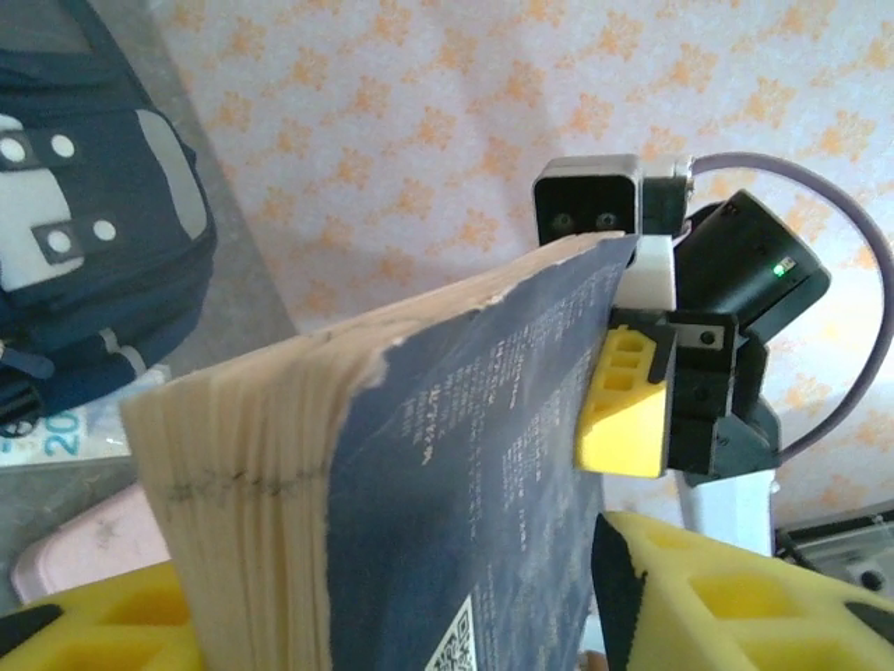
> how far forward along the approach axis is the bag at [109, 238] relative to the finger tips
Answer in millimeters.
About 309 mm.
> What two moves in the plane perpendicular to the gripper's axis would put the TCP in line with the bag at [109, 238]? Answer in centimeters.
24.2 cm left, 3.4 cm down.
